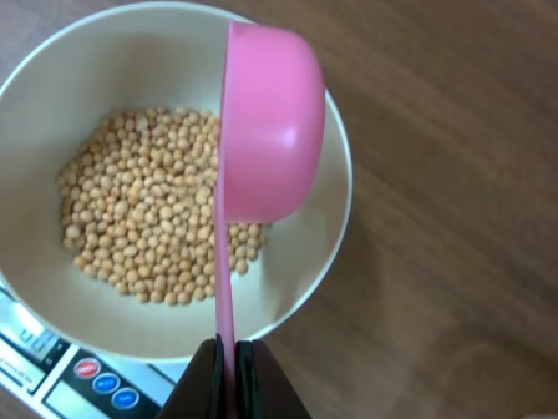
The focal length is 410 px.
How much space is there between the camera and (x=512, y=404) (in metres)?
0.284

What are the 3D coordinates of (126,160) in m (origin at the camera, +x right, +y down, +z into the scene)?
(-0.087, -0.028, 0.221)

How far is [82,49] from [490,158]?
0.960 ft

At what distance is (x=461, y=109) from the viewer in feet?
1.087

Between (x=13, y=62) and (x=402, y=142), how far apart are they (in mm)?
296

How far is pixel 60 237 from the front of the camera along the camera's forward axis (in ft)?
0.674

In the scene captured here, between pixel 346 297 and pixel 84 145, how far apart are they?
0.637 ft

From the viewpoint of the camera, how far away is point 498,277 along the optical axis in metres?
0.304

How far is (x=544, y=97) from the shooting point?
13.64 inches

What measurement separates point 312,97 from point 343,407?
22.3 centimetres

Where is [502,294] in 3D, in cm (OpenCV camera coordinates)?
(15.6, 6.0, 30.1)

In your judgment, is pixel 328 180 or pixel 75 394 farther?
pixel 75 394

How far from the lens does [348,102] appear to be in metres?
0.316

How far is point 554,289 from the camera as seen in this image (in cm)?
30.9

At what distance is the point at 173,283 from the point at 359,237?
13.7 cm

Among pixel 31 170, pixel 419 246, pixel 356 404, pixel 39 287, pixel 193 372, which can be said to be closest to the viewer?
pixel 193 372

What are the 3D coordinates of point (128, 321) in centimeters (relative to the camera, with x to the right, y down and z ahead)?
(-7.4, 5.5, 19.3)

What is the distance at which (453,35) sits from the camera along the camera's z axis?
1.136ft

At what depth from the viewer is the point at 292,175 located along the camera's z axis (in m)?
0.112

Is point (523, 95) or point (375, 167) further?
point (523, 95)

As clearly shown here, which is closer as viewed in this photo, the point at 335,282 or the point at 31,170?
the point at 31,170

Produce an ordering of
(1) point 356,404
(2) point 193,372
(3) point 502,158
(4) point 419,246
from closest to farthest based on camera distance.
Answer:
(2) point 193,372 < (1) point 356,404 < (4) point 419,246 < (3) point 502,158

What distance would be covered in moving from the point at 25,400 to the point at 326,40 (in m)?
0.325
